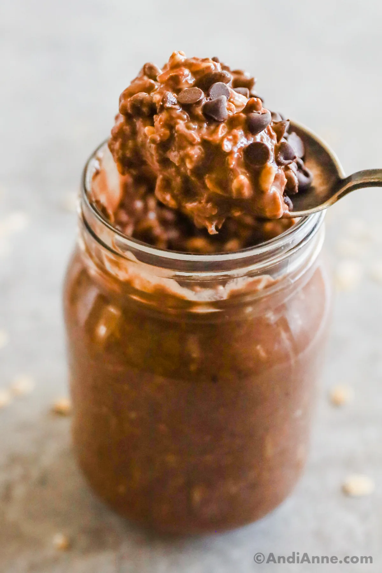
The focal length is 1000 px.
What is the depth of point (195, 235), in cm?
31.7
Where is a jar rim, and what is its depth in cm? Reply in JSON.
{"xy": [184, 258], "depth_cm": 28.4}
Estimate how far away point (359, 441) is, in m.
0.40
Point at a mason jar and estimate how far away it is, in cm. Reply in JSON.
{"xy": [193, 371], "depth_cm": 30.0}
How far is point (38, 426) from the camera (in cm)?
39.8
